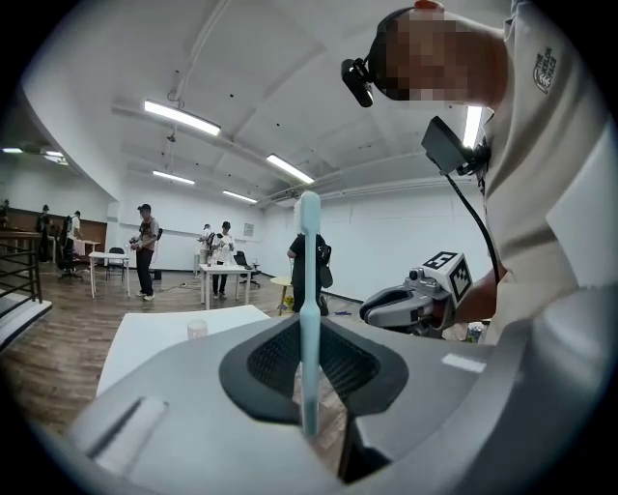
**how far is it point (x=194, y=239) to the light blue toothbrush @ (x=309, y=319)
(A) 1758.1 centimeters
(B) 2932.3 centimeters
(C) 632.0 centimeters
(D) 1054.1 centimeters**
(C) 632.0 centimeters

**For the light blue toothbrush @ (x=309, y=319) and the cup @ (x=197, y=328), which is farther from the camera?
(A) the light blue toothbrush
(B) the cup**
(B) the cup

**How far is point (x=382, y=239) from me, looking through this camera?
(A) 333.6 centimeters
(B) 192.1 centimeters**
(A) 333.6 centimeters

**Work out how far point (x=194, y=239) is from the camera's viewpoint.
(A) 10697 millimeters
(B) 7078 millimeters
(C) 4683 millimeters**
(C) 4683 millimeters

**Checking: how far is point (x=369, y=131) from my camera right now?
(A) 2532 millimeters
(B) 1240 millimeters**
(A) 2532 millimeters

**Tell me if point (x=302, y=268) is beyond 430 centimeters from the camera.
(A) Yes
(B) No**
(B) No

